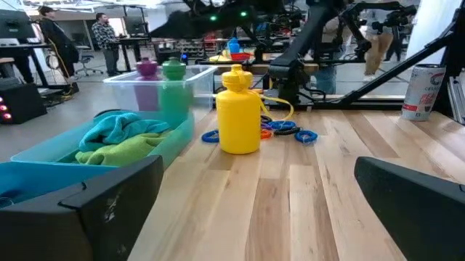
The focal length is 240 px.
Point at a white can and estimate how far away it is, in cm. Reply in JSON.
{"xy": [429, 73], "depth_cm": 60.1}
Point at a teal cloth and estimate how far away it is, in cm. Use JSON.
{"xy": [118, 127], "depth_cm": 44.9}
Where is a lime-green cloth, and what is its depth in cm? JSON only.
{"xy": [121, 154], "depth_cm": 39.8}
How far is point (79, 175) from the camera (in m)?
0.343
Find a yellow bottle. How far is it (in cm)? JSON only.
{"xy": [237, 101], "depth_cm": 44.5}
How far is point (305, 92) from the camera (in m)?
0.826
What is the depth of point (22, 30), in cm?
316.5
